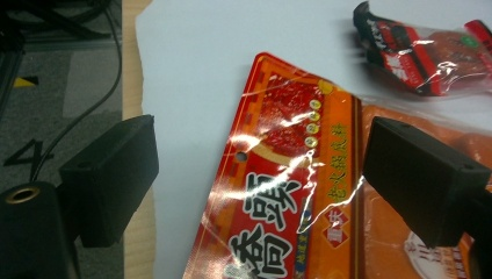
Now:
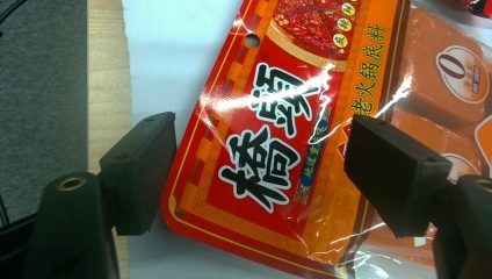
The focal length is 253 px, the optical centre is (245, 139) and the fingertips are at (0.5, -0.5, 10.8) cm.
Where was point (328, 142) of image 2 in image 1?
[313, 229]
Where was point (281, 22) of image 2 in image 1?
[262, 138]
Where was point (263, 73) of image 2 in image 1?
[252, 181]
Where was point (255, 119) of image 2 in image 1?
[250, 219]
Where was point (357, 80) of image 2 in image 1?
[330, 172]
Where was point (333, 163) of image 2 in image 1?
[321, 248]
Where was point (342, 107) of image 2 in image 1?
[321, 197]
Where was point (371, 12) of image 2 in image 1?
[333, 114]
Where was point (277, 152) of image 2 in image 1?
[271, 245]
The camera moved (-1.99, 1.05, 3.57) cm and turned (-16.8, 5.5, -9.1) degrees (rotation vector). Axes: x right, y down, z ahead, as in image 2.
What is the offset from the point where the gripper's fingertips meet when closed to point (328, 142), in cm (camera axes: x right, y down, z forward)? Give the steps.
Match in image 1: (313, 229)
Lens distortion: small
Corrected for the turn = (313, 229) rotated by (16.8, -5.5, 9.1) degrees = (276, 158)
Shift in x = 276 - 328 = -52 px
Pixels from centre = 276 - 245 = 31 px
Depth = (focal length × move right - pixels from centre × move ahead) / shift = (253 × (-1.99) - 31 × 3.57) / (-52) = (-503.47 - 110.67) / (-52) = -614.14 / (-52) = 11.8 cm
Right of the camera = (x - centre x) × depth / focal length = (328 - 245) × 11.8 / 253 = 3.9 cm
Down from the camera = (y - centre y) × depth / focal length = (142 - 139) × 11.8 / 253 = 0.1 cm
From the fingertips = (right, down, depth) - fingertips = (3.9, 0.1, 11.8) - (0.5, -0.5, 10.8) = (3.4, 0.6, 1.0) cm
Is that point where the fingertips would close? maybe
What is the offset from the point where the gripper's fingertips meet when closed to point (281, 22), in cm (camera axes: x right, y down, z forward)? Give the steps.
Match in image 1: (262, 138)
Lens distortion: small
Corrected for the turn = (262, 138) rotated by (16.8, -5.5, 9.1) degrees = (244, 63)
Shift in y = 63 - 22 = 41 px
Pixels from centre = 63 - 139 = -76 px
Depth = (focal length × move down - pixels from centre × move ahead) / shift = (253 × 1.05 - (-76) × 3.57) / 41 = (265.65 - (-271.32)) / 41 = 536.97 / 41 = 13.1 cm
Right of the camera = (x - centre x) × depth / focal length = (281 - 245) × 13.1 / 253 = 1.9 cm
Down from the camera = (y - centre y) × depth / focal length = (22 - 139) × 13.1 / 253 = -6.1 cm
From the fingertips = (right, down, depth) - fingertips = (1.9, -6.1, 13.1) - (0.5, -0.5, 10.8) = (1.4, -5.6, 2.3) cm
Is that point where the fingertips would close? no
